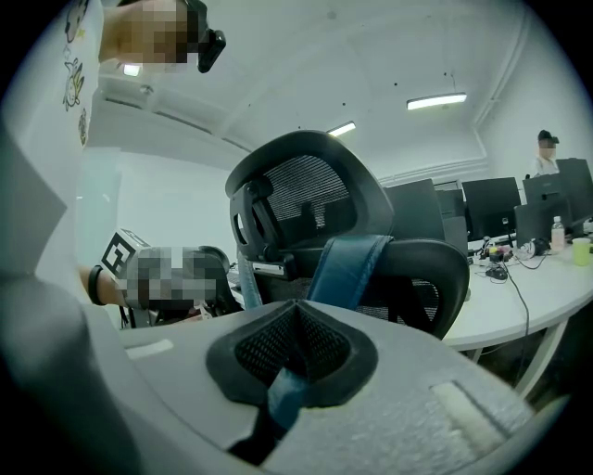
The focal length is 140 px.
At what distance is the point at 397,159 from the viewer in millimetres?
2236

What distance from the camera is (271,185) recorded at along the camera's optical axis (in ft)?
0.71

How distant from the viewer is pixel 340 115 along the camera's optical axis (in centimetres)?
216.3

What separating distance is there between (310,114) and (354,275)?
10.066ft

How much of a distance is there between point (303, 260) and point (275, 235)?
74 millimetres

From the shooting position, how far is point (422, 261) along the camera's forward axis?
11.2cm

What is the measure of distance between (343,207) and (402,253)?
10.2cm

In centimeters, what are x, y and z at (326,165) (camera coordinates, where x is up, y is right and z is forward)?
(9.1, 3.9, 17.4)

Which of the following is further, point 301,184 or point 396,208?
point 396,208

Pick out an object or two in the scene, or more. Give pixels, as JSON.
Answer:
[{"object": "chair", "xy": [307, 199]}]

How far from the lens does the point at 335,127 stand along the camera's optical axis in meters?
2.03

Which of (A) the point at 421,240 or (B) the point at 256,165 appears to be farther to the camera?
(B) the point at 256,165

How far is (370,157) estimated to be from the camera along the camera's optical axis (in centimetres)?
249.3

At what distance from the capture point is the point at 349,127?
1947mm

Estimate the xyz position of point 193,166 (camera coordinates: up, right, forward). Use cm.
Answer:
(109.3, -168.6, 183.7)

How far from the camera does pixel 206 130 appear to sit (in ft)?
6.56

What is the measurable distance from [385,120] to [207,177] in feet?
11.72

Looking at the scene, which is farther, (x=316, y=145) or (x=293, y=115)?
(x=293, y=115)
